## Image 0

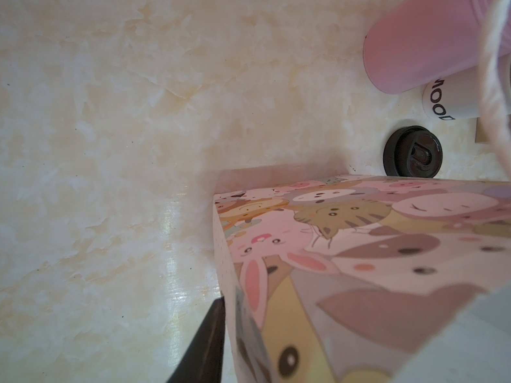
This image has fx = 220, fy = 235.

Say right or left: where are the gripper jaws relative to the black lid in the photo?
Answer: left
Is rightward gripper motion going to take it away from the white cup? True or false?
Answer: false
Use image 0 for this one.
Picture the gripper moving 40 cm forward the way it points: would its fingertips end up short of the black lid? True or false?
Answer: false
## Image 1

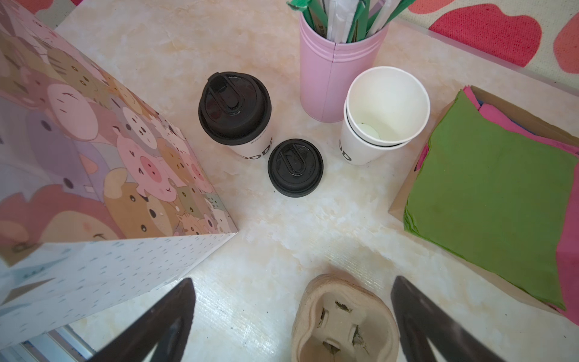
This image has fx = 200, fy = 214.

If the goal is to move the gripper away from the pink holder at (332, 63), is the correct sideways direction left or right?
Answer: left
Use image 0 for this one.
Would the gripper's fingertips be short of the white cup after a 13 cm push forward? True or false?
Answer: true
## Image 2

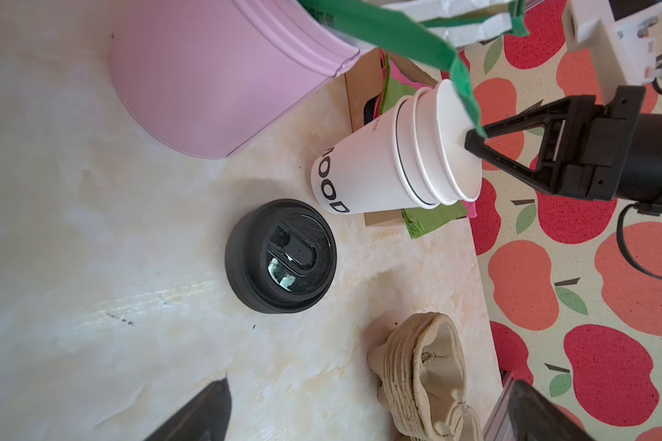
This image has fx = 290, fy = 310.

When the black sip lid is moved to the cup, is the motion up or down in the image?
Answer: up
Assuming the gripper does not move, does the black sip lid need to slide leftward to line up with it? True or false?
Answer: false
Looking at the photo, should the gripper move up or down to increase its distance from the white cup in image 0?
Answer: down
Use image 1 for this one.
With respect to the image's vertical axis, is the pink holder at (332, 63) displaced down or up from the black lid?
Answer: up
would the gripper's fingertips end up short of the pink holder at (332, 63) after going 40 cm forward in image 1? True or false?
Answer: false
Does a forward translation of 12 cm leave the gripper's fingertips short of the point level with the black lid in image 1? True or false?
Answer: true
